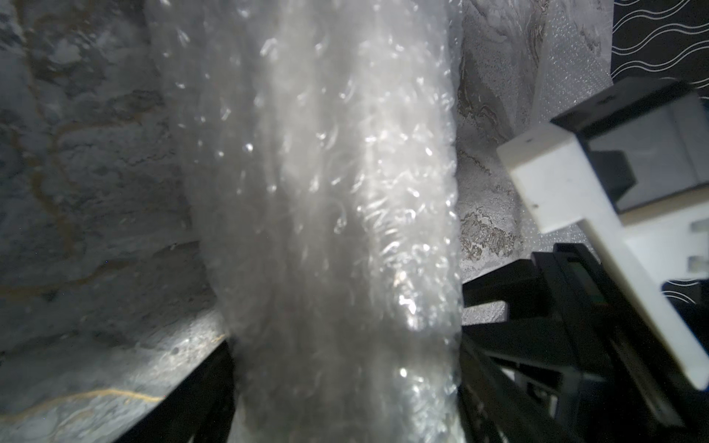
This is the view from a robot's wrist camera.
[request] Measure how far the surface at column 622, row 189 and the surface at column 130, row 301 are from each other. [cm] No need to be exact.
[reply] about 19 cm
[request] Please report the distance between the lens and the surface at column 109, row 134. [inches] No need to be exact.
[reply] about 4 in
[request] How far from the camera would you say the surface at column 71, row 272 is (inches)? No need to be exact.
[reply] about 4 in
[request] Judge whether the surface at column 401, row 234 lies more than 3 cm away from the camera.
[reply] yep
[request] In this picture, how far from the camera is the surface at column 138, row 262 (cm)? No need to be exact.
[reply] about 10 cm
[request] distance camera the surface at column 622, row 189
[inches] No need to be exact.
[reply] about 3 in
